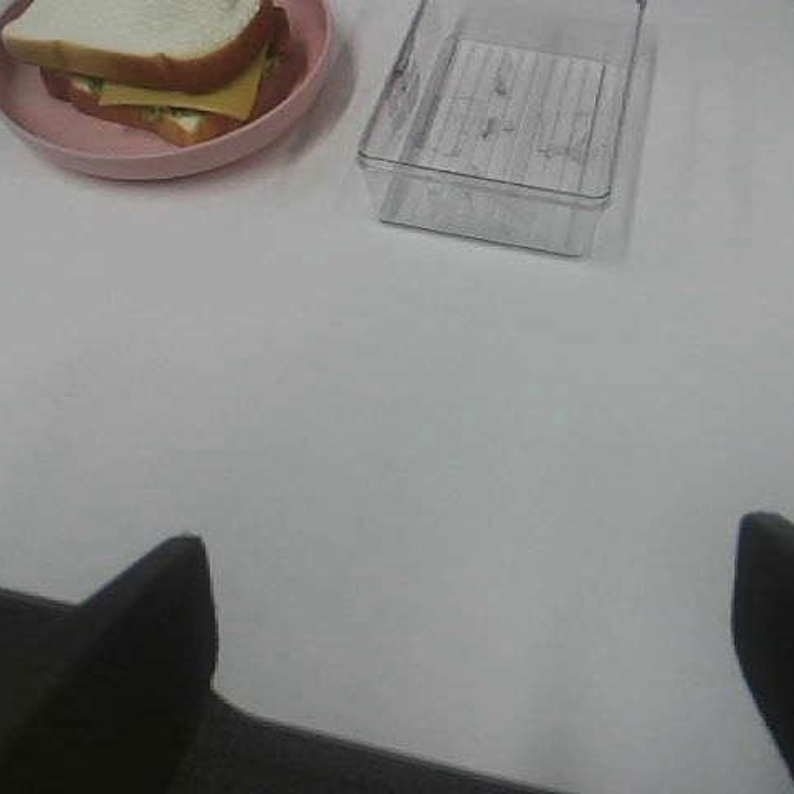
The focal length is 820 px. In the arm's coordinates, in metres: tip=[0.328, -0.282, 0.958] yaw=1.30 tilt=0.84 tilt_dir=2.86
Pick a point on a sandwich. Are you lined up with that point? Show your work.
Sandwich: pixel (184, 70)
Spot straight below the gripper: (439, 716)
Offset right in the image ≈ -0.140 m
Offset up in the image ≈ 0.325 m
Image right, in the arm's axes = (cos(yaw), sin(yaw)) = (cos(1.30), sin(1.30)) = (0.267, 0.964)
Image up, in the arm's axes = (-sin(yaw), cos(yaw)) = (-0.964, 0.267)
Move = offset right · image right + offset up · image up = -0.140 · (0.267, 0.964) + 0.325 · (-0.964, 0.267) = (-0.351, -0.048) m
Goal = tip + move = (0.328, -0.282) + (-0.351, -0.048) = (-0.023, -0.330) m
Length of the move = √((-0.351)² + (-0.048)²) = 0.354 m
Lined up (within 0.02 m)? 0.354 ≥ 0.02, so no
